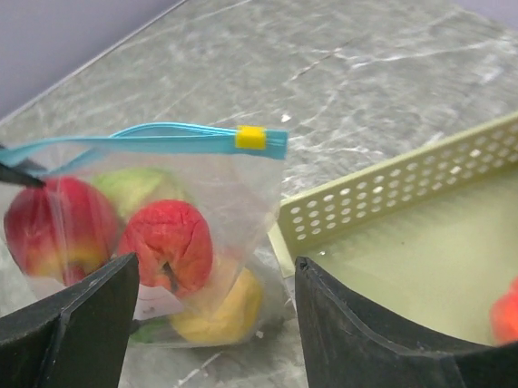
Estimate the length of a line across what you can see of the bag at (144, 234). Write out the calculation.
Actual size ≈ 17.4 cm
Opposite edges: (3, 233), (265, 236)
Size in the image = √((265 - 3)² + (236 - 233)²) = 262 px
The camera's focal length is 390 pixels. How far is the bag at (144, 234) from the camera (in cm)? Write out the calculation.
Distance = focal length × actual size / size in the image = 390 × 17.4 / 262 = 25.9 cm
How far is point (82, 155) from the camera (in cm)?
21.9
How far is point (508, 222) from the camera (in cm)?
35.2
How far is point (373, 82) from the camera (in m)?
0.471
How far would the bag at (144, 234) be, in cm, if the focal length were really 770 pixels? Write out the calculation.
Distance = focal length × actual size / size in the image = 770 × 17.4 / 262 = 51.1 cm
